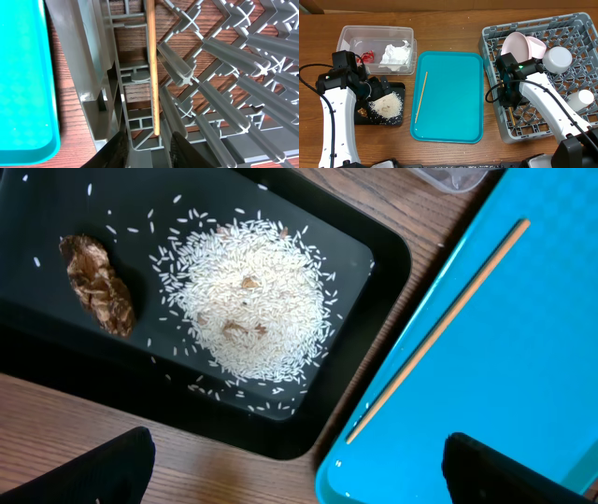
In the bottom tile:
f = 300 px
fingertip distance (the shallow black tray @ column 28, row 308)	0.228 meters
